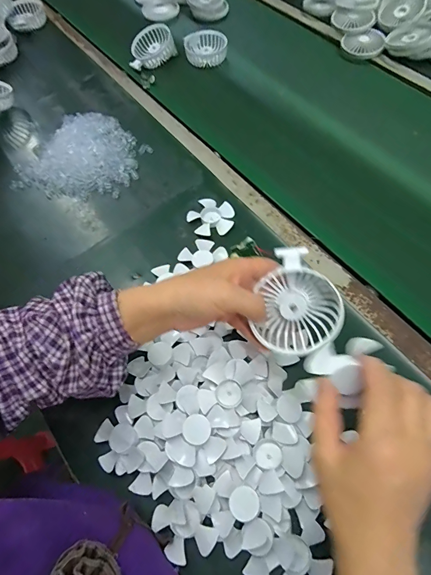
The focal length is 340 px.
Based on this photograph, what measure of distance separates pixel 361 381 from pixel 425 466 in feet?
0.222

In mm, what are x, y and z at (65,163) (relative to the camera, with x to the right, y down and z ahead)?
(-268, -221, 611)

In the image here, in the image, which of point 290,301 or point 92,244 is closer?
point 290,301

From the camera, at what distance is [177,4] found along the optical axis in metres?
0.899

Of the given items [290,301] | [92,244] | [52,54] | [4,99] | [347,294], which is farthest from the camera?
[52,54]

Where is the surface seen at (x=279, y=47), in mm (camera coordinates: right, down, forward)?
(152, -574, 819)

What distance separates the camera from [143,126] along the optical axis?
669 mm

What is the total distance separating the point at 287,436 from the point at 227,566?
14.4 centimetres

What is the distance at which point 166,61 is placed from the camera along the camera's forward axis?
76.8 centimetres

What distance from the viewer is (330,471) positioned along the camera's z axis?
245 mm

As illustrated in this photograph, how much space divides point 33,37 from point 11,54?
0.291ft

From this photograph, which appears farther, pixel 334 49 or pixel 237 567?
pixel 334 49

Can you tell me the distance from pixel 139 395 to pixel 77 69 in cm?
74.4

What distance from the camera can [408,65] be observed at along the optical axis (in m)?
0.741

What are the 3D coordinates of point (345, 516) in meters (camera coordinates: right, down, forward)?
(0.088, 0.155, 0.232)

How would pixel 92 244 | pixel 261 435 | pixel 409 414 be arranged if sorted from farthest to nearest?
1. pixel 92 244
2. pixel 261 435
3. pixel 409 414

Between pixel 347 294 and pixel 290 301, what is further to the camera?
pixel 347 294

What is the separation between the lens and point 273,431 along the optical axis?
1.290 feet

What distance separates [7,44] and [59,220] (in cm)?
56.3

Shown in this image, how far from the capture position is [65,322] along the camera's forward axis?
312 millimetres

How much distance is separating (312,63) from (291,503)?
856 mm

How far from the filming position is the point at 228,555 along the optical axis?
1.150 ft

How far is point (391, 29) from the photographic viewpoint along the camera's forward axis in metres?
0.750
